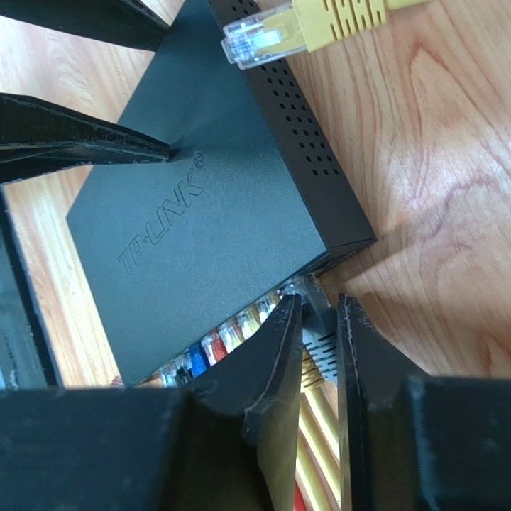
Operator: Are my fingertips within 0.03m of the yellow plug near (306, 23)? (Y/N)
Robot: N.
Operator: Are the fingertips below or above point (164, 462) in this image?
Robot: Above.
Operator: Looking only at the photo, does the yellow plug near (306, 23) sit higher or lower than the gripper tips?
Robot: Higher.
